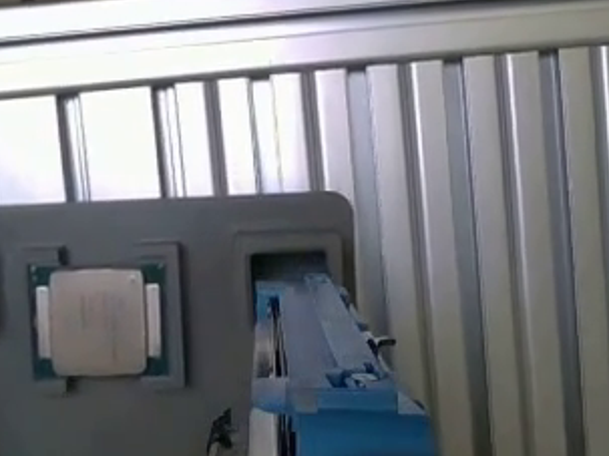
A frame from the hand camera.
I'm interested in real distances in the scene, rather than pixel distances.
Tell me how far it is between pixel (33, 410) and pixel (254, 234). 4.6 inches
Taking depth into account, what's the distance between pixel (113, 442) and pixel (485, 446)? 6.2 inches
what depth is pixel (505, 292) at 13.2 inches
Judging from the image, how far is pixel (505, 292) from pixel (479, 147)? 2.4 inches
I need to know if pixel (33, 410) is closer than 7.9 inches to the camera. Answer yes or no. no
what depth is pixel (485, 446) at 13.4 inches
What's the distance to pixel (254, 234) from the camera position? 12.3 inches
